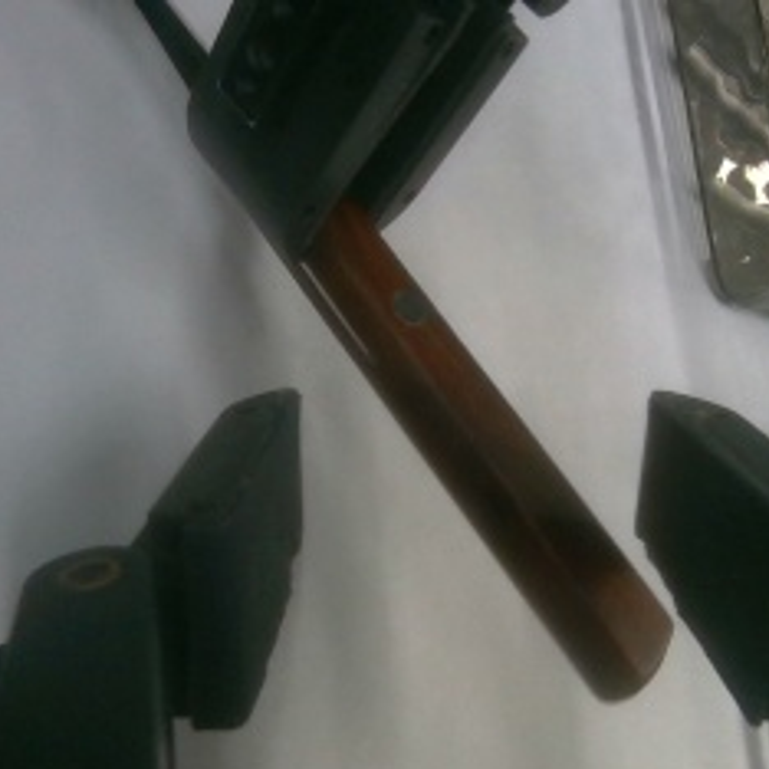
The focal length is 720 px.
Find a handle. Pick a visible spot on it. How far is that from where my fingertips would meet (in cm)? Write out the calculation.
Where the fingertips would meet: pixel (463, 436), depth ≈ 11.2 cm
Handle: pixel (589, 596), depth ≈ 8.1 cm
Ahead = object depth − fingertip depth = 8.1 − 11.2 = -3.1 cm
Right of the fingertips ≈ 1.2 cm
Down from the fingertips ≈ 1.6 cm
Distance = √(ahead² + right² + down²) = √((-3.1)² + 1.2² + 1.6²) = 3.7 cm
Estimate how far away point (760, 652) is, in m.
0.070
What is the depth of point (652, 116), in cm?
23.6
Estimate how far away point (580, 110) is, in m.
0.211
